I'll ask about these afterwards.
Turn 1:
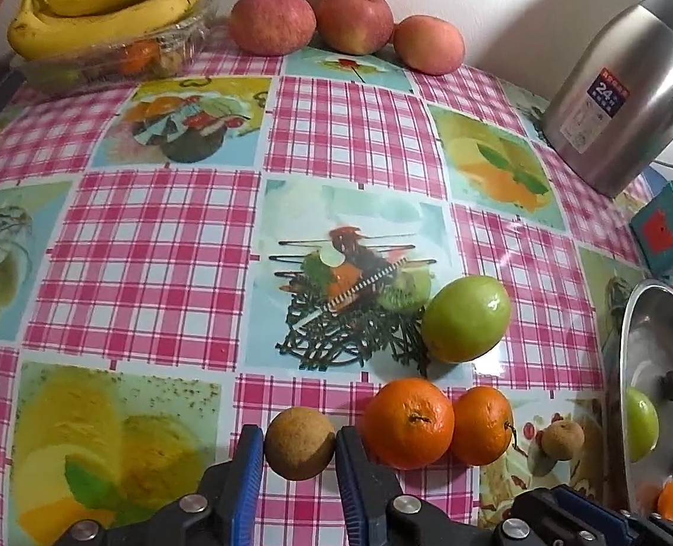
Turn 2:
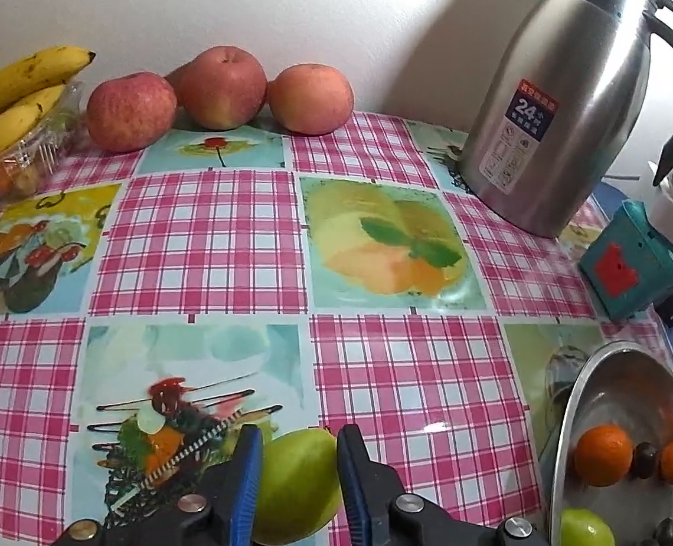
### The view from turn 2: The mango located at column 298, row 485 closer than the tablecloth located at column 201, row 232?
Yes

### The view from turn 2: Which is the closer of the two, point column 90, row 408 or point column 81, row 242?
Point column 90, row 408

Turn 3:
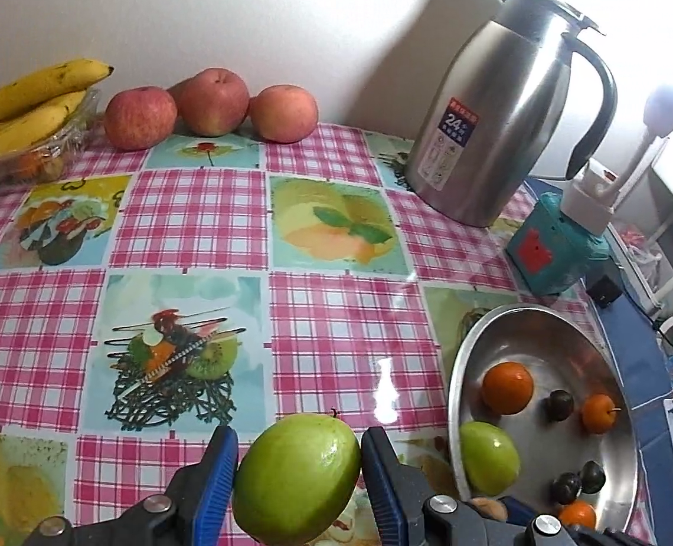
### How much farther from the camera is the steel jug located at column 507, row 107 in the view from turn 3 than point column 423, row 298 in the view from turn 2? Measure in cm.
7.3 centimeters

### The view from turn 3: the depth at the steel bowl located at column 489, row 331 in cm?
25.9 centimeters

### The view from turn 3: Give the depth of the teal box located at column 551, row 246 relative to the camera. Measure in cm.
31.3 centimeters

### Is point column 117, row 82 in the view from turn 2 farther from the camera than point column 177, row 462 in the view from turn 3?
Yes

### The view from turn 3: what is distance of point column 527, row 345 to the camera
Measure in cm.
28.9 centimeters

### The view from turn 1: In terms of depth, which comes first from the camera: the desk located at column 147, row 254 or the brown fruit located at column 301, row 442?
The brown fruit

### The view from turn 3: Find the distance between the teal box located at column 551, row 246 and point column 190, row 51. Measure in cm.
43.5 centimeters

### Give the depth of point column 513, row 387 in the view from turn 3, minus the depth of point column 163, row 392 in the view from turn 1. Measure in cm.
7.7 centimeters

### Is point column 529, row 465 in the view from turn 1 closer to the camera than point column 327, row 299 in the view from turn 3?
Yes

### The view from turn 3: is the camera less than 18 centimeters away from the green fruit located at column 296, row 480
Yes

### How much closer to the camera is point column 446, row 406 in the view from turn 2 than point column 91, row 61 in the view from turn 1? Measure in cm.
4.7 centimeters

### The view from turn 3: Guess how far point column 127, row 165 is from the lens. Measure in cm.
31.5 centimeters

